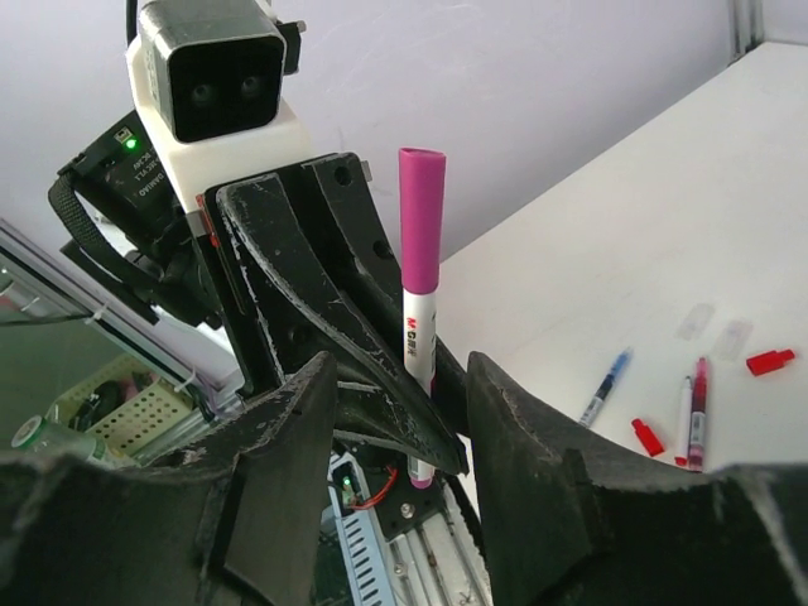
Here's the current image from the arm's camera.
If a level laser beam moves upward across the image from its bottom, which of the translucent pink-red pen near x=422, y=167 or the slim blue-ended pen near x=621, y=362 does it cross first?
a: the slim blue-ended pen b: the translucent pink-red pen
a: the slim blue-ended pen
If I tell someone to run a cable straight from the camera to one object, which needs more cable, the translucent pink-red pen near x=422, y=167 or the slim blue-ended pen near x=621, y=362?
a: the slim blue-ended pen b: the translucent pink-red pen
a: the slim blue-ended pen
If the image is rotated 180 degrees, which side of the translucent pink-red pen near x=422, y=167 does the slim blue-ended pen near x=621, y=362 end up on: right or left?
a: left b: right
a: left
